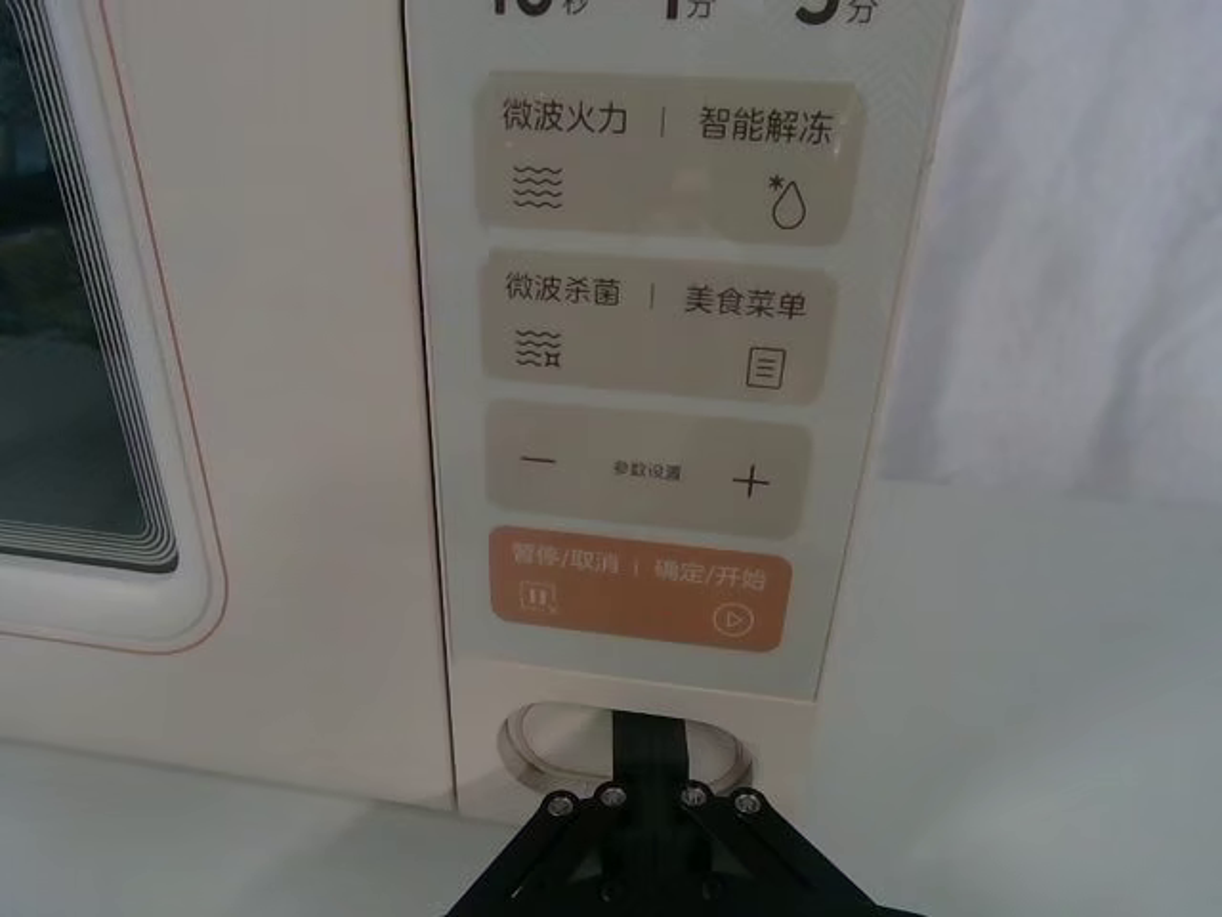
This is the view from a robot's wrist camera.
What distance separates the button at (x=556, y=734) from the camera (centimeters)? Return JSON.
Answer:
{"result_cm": 16.9}
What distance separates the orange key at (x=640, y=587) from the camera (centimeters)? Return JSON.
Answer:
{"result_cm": 14.6}
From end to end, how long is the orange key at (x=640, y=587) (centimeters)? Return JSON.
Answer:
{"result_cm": 5.8}
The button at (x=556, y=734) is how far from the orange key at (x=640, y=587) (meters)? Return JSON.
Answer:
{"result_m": 0.047}
